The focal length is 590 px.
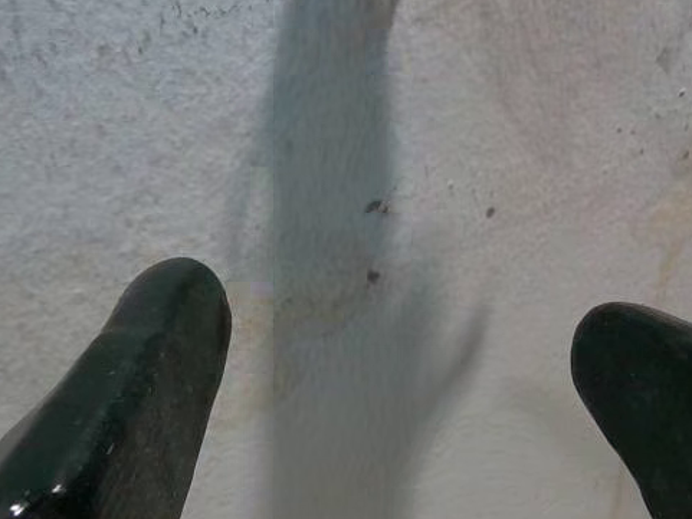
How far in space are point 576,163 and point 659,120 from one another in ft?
0.150

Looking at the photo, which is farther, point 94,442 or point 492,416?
point 492,416

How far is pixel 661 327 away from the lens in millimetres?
84

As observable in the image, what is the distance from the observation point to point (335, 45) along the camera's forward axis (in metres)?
0.159

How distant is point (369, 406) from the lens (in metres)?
0.228

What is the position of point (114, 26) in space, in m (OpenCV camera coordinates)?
(-0.051, -0.052, 0.133)

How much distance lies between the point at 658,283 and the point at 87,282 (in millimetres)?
263

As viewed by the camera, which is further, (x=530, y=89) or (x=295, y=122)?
(x=530, y=89)

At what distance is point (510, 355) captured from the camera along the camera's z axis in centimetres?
25.7

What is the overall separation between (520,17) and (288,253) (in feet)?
0.337

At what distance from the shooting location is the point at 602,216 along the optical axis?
0.244 m

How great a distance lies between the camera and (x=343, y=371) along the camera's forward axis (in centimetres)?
21.3

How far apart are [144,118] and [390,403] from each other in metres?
0.144

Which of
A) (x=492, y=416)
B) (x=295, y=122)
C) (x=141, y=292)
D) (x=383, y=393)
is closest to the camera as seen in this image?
(x=141, y=292)

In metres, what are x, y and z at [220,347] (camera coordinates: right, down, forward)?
(-0.021, 0.015, 0.100)

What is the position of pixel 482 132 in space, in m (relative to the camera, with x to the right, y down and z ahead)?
(0.046, -0.042, 0.195)

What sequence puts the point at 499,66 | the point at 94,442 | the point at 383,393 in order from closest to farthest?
the point at 94,442, the point at 499,66, the point at 383,393

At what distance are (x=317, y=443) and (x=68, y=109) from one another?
0.476 ft

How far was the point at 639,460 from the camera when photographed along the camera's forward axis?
8.2 centimetres

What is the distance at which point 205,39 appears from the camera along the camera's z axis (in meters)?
0.143

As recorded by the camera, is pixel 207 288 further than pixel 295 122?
No

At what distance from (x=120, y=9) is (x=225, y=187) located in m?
0.049

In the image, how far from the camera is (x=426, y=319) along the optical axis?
222 millimetres
